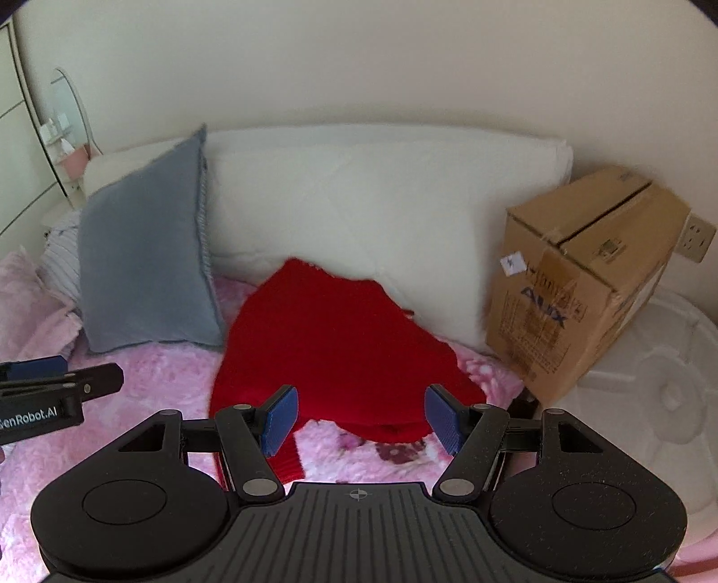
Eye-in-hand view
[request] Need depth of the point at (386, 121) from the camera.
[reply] 51.1 cm
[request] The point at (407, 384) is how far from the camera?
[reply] 38.7 cm
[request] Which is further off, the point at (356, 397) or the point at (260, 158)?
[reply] The point at (260, 158)
